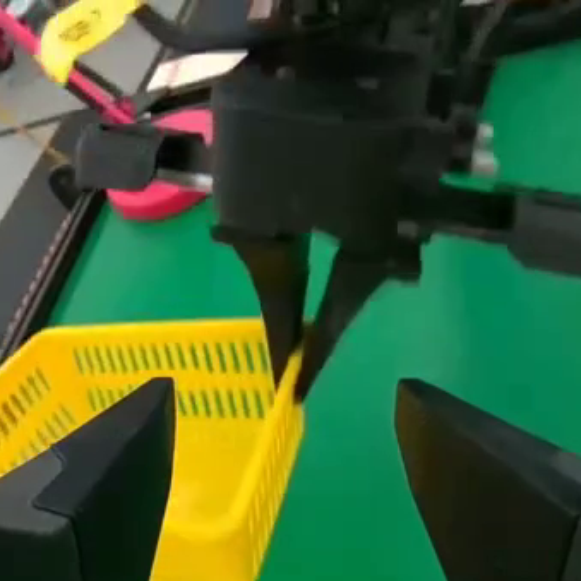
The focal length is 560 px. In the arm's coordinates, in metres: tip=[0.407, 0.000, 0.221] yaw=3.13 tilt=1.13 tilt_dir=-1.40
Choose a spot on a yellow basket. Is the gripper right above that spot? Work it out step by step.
Yellow basket: at (74, 369)
Going straight down, the gripper lands: below the picture
Offset right in the picture ≈ -0.146 m
Offset up in the picture ≈ 0.122 m
Picture right, in the arm's axes = (cos(yaw), sin(yaw)) = (cos(3.13), sin(3.13)) = (-1.000, 0.012)
Picture up, in the arm's axes = (-sin(yaw), cos(yaw)) = (-0.012, -1.000)
Move = offset right × picture right + offset up × picture up = -0.146 × (-1.000, 0.012) + 0.122 × (-0.012, -1.000) = (0.145, -0.124) m
New position = tip + move = (0.407, 0.000) + (0.145, -0.124) = (0.552, -0.124) m
Length of the move = √(0.145² + (-0.124)²) = 0.191 m
Lined up (within 0.02 m)? 0.191 ≥ 0.02, so no
